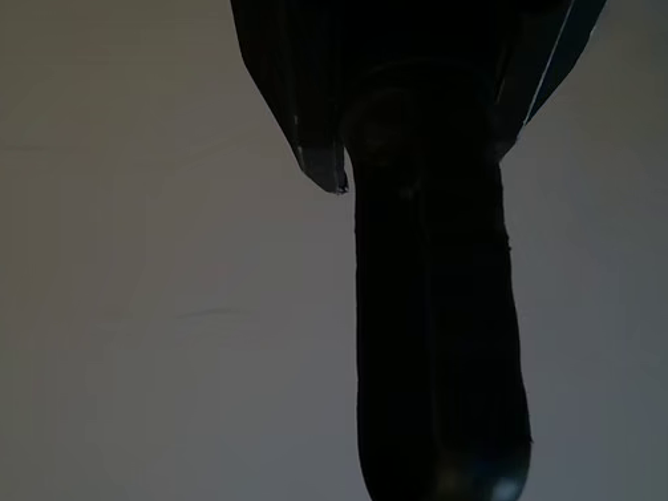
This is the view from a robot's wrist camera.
What depth would a depth sensor at the camera report for pixel [355, 84] in cm? Leave out the unit.
6.6

Is pixel [322, 93] less than 10 cm out from the lens? (yes/no)
Yes.

the depth at pixel [318, 76] in cm? Leave out the unit.
6.8

What's the z-distance of pixel [515, 339] from the camera in cm? Leave out the unit.
6.0

If I drew a straight line from pixel [515, 339] to pixel [538, 56], how long would it be in cm? Leave out the unit.
3.6

